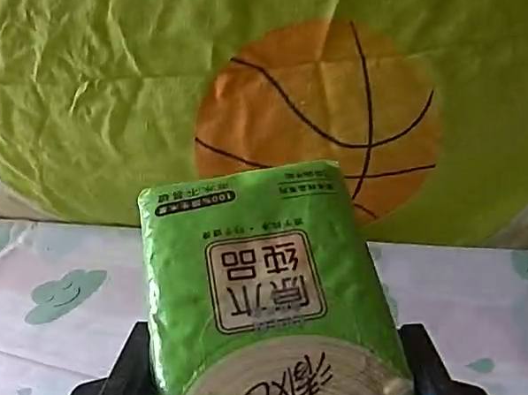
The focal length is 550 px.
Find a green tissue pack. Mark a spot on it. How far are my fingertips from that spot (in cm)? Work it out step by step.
Where the fingertips would meet: at (280, 345), depth ≈ 12.9 cm
Green tissue pack: at (277, 351), depth ≈ 9.7 cm
Ahead = object depth − fingertip depth = 9.7 − 12.9 = -3.2 cm
Right of the fingertips ≈ -0.1 cm
Down from the fingertips ≈ -0.8 cm
Total distance = √(ahead² + right² + down²) = √((-3.2)² + (-0.1)² + (-0.8)²) = 3.3 cm
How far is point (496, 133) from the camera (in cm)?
29.5
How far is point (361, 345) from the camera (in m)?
0.098
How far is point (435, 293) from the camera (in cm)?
30.7
